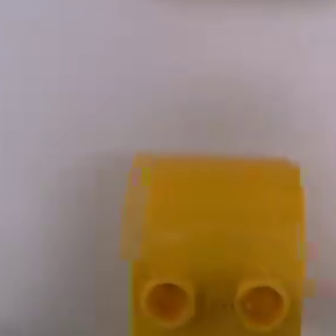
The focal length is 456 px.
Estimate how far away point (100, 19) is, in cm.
9.6
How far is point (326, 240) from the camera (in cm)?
10.0
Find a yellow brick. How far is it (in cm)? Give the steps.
Location: (218, 220)
Endpoints: (130, 301), (303, 304)
Size in the image = √((303 - 130)² + (304 - 301)²) = 173 px
Actual size ≈ 3.1 cm
Distance = focal length · actual size / size in the image = 456 · 3.1 / 173 = 8.2 cm
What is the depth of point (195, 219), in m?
0.082
